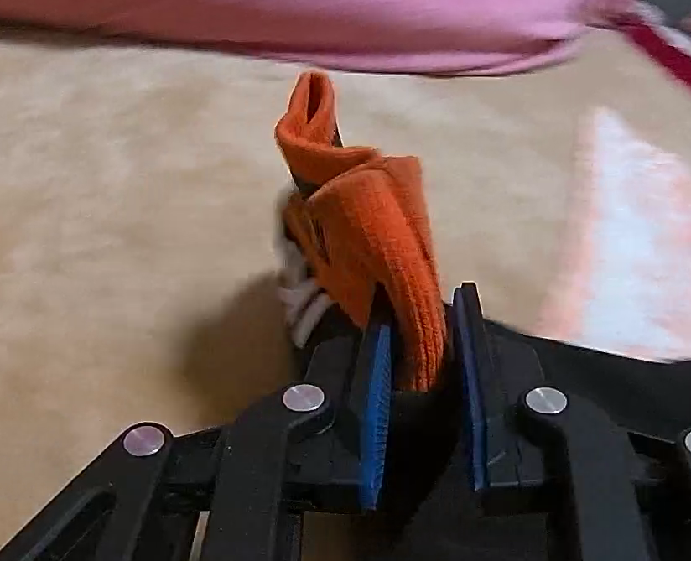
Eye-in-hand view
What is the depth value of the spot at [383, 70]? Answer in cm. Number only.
39.1
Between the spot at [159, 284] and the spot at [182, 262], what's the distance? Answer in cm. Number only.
1.5
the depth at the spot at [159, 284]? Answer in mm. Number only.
183
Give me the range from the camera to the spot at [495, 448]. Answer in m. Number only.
0.071
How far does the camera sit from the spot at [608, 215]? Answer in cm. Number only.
37.2
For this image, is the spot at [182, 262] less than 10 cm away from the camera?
No.
